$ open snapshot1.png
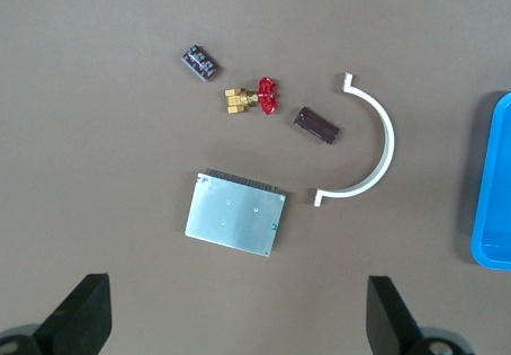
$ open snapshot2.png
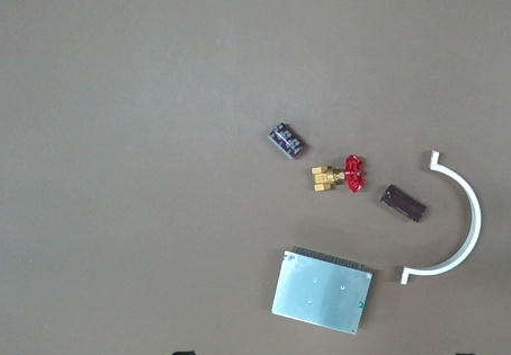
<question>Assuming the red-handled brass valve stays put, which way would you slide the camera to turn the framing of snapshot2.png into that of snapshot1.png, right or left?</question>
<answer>Right</answer>
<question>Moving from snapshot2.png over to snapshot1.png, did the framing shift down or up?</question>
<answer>Down</answer>
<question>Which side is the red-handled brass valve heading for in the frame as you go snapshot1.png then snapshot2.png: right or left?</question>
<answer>Right</answer>
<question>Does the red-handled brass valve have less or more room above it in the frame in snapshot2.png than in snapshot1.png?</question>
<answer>More</answer>
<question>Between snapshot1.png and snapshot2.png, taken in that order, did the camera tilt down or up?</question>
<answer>Up</answer>
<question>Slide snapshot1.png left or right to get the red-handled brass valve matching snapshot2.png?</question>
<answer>Right</answer>
